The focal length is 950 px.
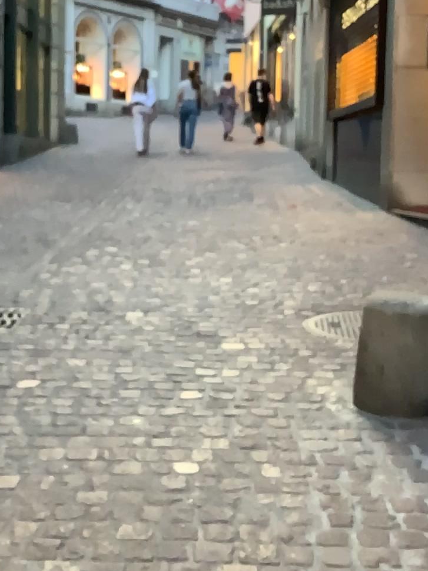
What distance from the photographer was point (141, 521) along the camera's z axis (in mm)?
2689

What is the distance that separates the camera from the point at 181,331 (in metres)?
4.68

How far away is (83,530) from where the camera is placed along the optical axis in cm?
263

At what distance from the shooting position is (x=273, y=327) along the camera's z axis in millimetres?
4827

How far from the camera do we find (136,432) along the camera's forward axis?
3.34 metres

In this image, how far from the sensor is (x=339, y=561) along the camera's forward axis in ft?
8.26

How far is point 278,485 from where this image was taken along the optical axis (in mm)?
2938

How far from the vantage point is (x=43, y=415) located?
3.49 metres

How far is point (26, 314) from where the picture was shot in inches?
194
